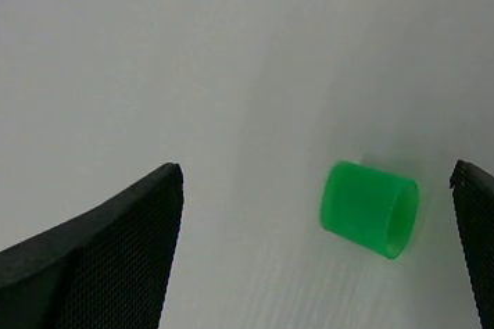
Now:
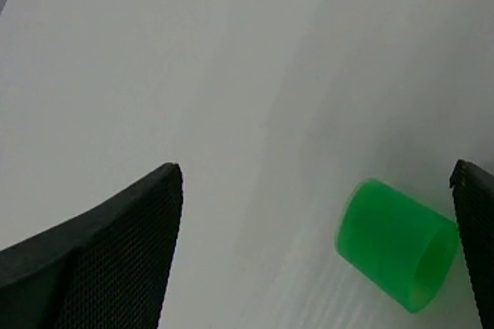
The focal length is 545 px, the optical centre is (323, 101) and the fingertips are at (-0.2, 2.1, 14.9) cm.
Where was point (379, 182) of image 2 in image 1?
[349, 162]
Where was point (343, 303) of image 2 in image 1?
[325, 269]
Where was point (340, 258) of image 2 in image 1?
[322, 230]
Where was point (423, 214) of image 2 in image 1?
[390, 180]
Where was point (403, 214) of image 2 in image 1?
[370, 180]
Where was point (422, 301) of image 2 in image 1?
[398, 248]
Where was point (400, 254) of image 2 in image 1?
[374, 217]
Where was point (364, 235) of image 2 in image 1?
[342, 207]
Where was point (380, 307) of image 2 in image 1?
[361, 262]
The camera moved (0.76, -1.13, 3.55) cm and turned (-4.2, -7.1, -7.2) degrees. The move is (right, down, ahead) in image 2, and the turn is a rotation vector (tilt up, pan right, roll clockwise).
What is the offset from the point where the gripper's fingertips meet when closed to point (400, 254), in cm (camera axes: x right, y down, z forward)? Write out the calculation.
Match in image 1: (374, 217)
Lens distortion: small
With the camera's turn undone = (374, 217) rotated by (4.2, 7.1, 7.2) degrees = (429, 187)
Parallax in y = 187 - 254 = -67 px
Pixels from centre = 187 - 101 = 86 px
Depth = (focal length * move down - pixels from centre * move ahead) / parallax = (545 * (-1.13) - 86 * 3.55) / (-67) = (-615.85 - 305.3) / (-67) = -921.15 / (-67) = 13.7 cm
Right of the camera = (x - centre x) * depth / focal length = (400 - 323) * 13.7 / 545 = 1.9 cm
Down from the camera = (y - centre y) * depth / focal length = (254 - 101) * 13.7 / 545 = 3.8 cm
Offset = (right, down, depth) - fingertips = (1.9, 3.8, 13.7) - (-0.2, 2.1, 14.9) = (2.1, 1.7, -1.2) cm
Between the fingers? maybe
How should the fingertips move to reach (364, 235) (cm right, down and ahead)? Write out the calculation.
Match in image 1: (342, 207)
Lens distortion: small
With the camera's turn undone = (342, 207) rotated by (4.2, 7.1, 7.2) degrees = (398, 173)
Parallax in y = 173 - 235 = -62 px
Pixels from centre = 173 - 101 = 72 px
Depth = (focal length * move down - pixels from centre * move ahead) / parallax = (545 * (-1.13) - 72 * 3.55) / (-62) = (-615.85 - 255.6) / (-62) = -871.45 / (-62) = 14.1 cm
Right of the camera = (x - centre x) * depth / focal length = (364 - 323) * 14.1 / 545 = 1.1 cm
Down from the camera = (y - centre y) * depth / focal length = (235 - 101) * 14.1 / 545 = 3.5 cm
Offset = (right, down, depth) - fingertips = (1.1, 3.5, 14.1) - (-0.2, 2.1, 14.9) = (1.3, 1.4, -0.8) cm
Between the fingers? yes
